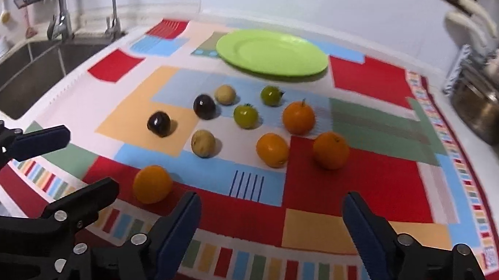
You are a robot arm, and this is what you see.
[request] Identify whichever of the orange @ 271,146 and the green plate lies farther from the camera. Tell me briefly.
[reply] Probably the green plate.
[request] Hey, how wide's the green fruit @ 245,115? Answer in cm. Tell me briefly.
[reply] Approximately 2.9 cm.
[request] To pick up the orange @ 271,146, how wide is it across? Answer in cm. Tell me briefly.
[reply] Around 3.5 cm, I'd say.
